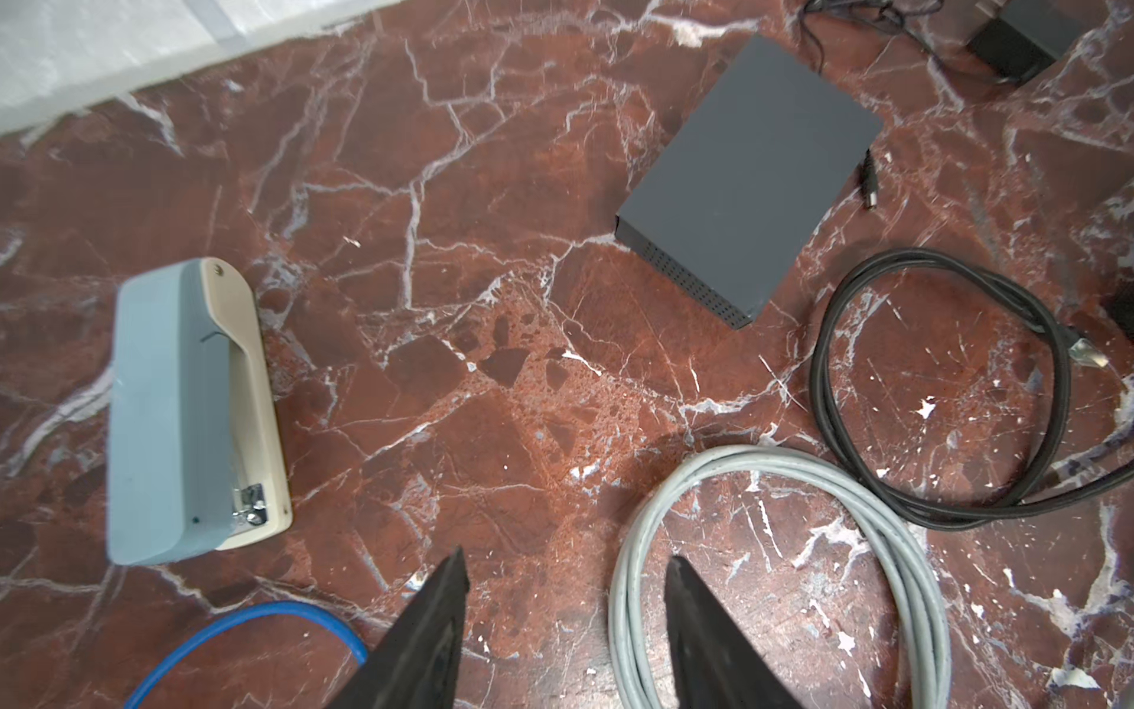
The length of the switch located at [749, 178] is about 16.2 centimetres.
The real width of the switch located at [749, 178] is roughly 10.3 centimetres.
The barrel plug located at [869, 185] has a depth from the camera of 27.4 centimetres.
